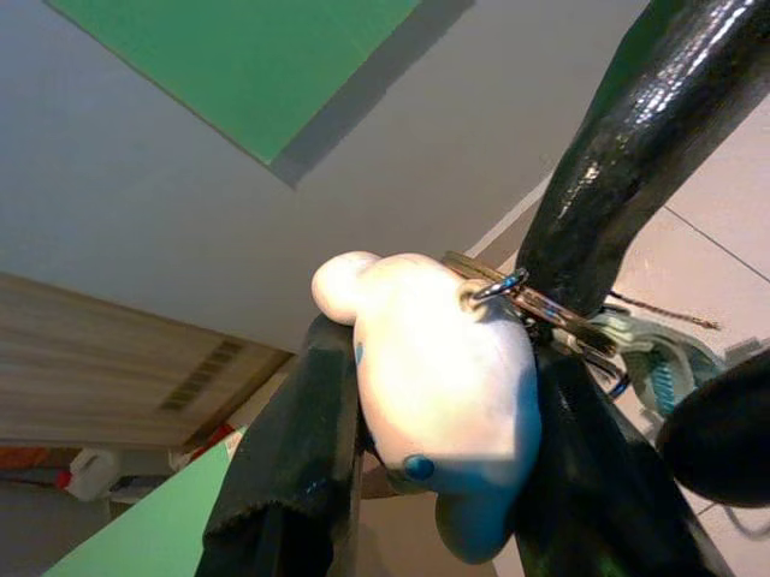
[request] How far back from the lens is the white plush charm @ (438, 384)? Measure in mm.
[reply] 63
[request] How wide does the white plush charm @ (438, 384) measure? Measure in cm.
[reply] 2.5
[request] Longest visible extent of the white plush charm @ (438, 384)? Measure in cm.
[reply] 4.2
